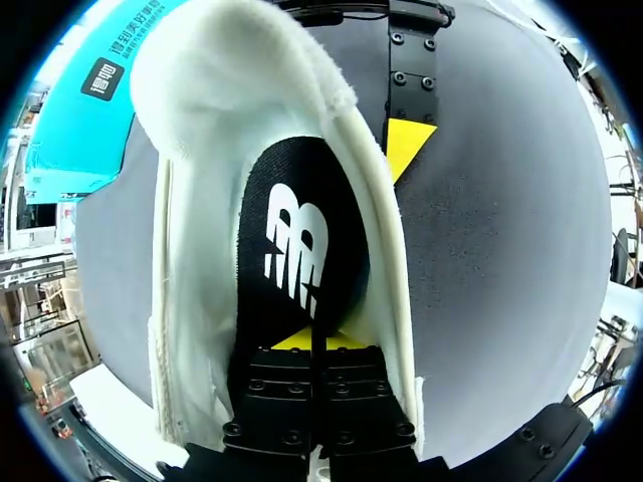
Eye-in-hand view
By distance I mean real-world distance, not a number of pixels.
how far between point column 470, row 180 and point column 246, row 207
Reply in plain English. Somewhere around 5.4 inches.
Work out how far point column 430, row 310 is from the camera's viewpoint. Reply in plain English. Looks like 4.7 inches.
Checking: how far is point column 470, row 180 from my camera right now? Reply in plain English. Somewhere near 4.3 inches.
